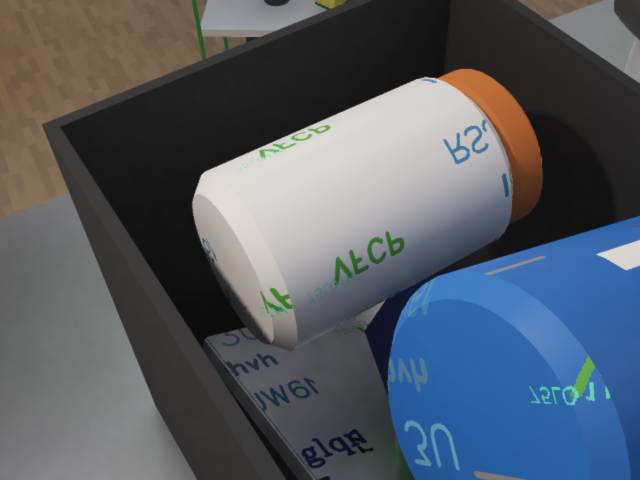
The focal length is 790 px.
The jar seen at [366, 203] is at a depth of 26.6 centimetres.
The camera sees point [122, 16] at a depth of 214.0 centimetres.
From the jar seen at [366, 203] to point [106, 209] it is 8.9 centimetres.
